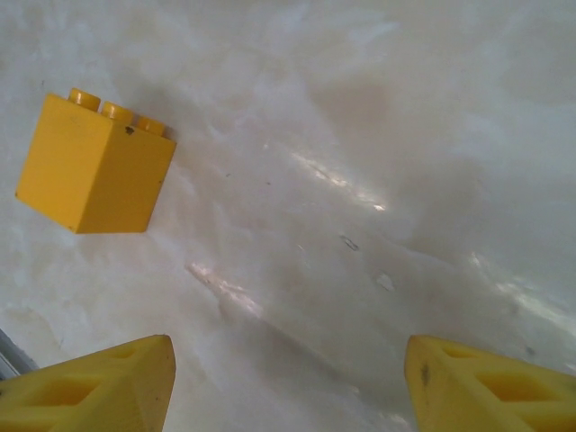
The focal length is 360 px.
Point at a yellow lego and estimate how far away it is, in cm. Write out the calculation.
Position in the image: (94, 170)
Edge pixels: (72, 230), (116, 105)
Size in pixels = √((116 - 72)² + (230 - 105)²) = 133 px
Real size ≈ 4.3 cm
Distance from the camera = focal length · real size / size in pixels = 360 · 4.3 / 133 = 11.6 cm
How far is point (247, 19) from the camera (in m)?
0.128
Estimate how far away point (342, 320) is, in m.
0.115
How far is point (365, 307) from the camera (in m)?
0.113
